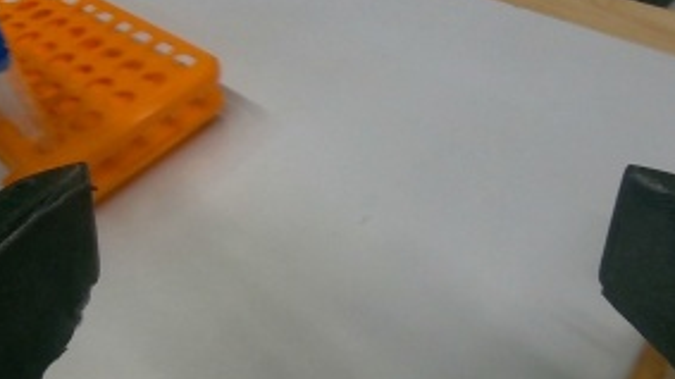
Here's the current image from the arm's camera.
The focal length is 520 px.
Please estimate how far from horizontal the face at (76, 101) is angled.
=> 0 degrees
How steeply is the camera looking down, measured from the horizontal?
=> 49 degrees
